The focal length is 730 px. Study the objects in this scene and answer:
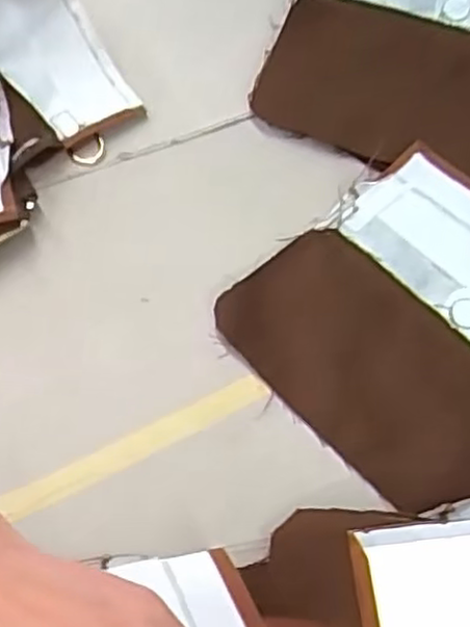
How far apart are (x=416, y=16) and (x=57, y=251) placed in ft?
1.11

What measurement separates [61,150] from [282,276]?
196 mm

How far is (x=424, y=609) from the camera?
0.40 m

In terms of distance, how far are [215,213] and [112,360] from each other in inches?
5.29

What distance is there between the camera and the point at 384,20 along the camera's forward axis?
0.60 m

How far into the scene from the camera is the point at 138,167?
0.57m

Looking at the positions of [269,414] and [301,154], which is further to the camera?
[301,154]

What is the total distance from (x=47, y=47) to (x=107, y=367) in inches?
10.72

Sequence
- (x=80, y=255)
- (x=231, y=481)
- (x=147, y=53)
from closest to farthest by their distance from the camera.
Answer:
(x=231, y=481) → (x=80, y=255) → (x=147, y=53)

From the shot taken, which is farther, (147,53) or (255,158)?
(147,53)

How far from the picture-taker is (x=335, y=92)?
589mm

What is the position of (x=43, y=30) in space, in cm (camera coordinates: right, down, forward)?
(-15.2, -22.1, 58.1)

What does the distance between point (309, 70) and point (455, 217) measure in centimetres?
16.8

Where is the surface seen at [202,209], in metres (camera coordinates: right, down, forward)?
(-0.025, -0.076, 0.542)

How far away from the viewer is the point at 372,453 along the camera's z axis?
0.47 meters

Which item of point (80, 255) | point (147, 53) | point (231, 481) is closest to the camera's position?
point (231, 481)

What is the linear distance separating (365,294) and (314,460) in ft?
0.39

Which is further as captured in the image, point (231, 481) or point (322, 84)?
point (322, 84)

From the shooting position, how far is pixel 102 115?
59.0 cm

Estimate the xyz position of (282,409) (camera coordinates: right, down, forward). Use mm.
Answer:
(31, 64, 481)

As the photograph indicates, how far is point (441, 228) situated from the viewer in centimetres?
54.0

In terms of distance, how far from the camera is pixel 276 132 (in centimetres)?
59.8

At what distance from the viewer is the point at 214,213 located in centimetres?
53.9
